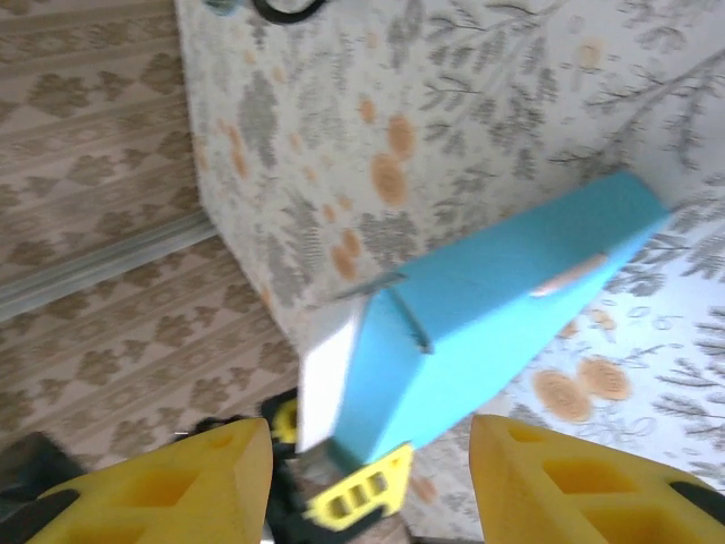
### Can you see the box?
Yep

